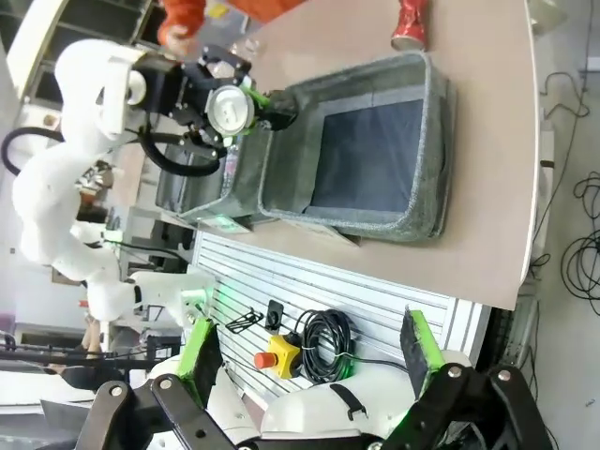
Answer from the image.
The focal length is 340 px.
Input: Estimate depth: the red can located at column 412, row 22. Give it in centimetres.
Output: approx. 41.0 centimetres
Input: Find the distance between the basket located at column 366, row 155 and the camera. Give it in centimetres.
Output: approx. 49.5 centimetres
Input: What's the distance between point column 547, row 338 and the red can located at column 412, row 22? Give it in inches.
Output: approx. 41.8 inches
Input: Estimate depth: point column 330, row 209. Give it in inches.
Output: approx. 21.0 inches
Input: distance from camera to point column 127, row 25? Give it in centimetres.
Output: approx. 463.0 centimetres
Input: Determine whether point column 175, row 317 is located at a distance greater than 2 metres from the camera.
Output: no
